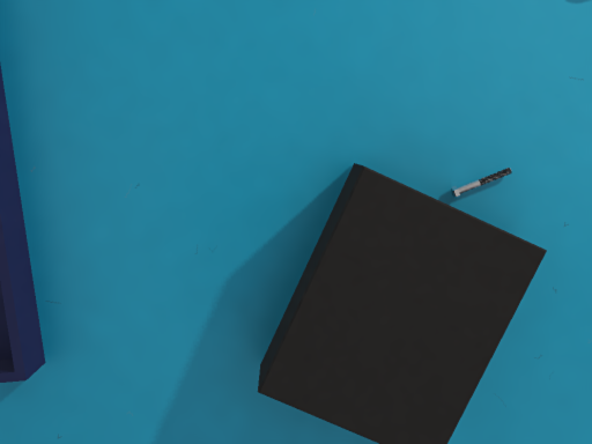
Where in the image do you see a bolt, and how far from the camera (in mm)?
(479, 183), 248 mm

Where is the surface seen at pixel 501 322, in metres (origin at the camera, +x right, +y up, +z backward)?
(0.079, -0.039, -0.228)

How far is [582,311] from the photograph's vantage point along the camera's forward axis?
260mm

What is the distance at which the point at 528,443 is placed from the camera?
0.268m

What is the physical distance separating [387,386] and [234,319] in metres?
0.072

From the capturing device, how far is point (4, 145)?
0.238 meters

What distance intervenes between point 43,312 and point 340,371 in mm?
130

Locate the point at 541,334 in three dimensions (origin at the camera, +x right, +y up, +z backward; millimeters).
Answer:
(108, -50, -261)

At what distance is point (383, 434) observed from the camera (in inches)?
9.18

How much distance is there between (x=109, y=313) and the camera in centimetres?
25.6

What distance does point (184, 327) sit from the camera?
0.257 meters

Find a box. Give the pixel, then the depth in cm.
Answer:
(397,313), 22.7 cm

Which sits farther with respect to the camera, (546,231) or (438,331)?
(546,231)

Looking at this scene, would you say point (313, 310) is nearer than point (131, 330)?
Yes

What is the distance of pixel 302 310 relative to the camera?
0.226m

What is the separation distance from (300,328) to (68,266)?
10.4cm

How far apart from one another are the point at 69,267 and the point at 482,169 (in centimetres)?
18.1

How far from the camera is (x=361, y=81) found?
0.245m
